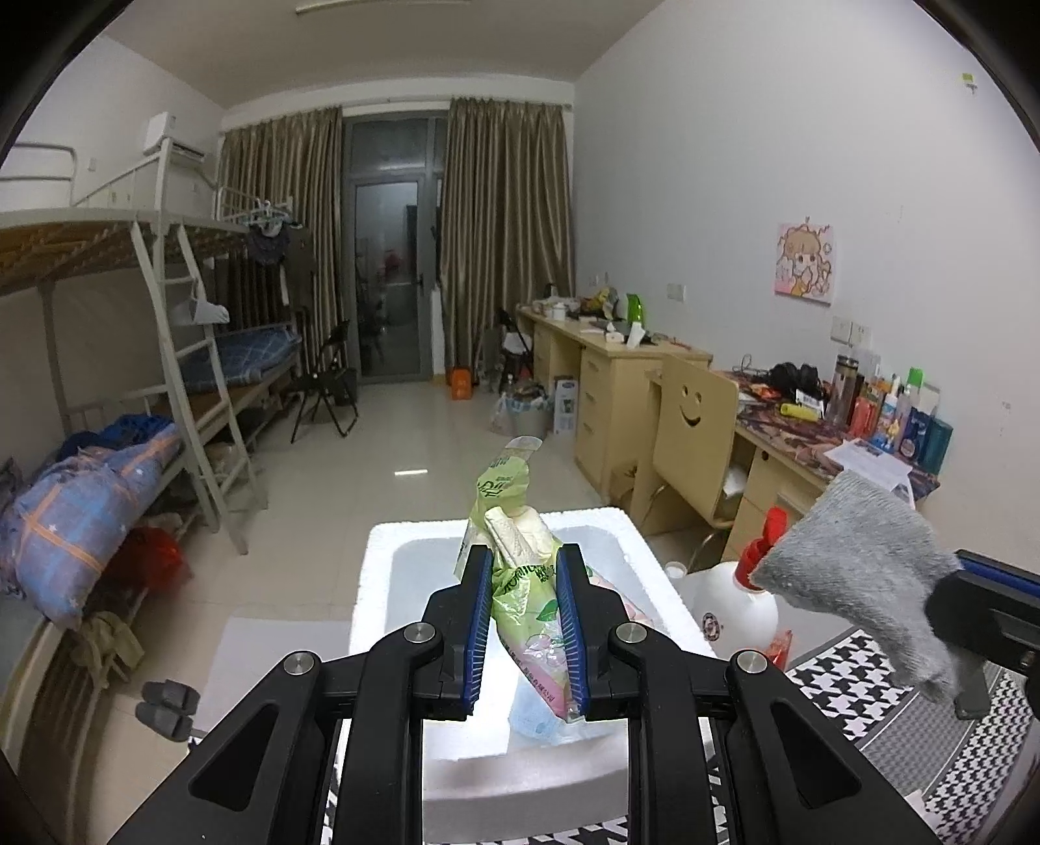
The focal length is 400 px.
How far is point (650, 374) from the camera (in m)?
1.333
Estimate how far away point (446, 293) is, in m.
3.234
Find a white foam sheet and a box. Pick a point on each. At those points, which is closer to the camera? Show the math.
White foam sheet: pixel (489, 781), depth: about 10.9 cm
Box: pixel (565, 415), depth: about 253.0 cm
Compare the depths: 10.9 < 253.0
Closer: white foam sheet
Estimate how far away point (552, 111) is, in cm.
267.9
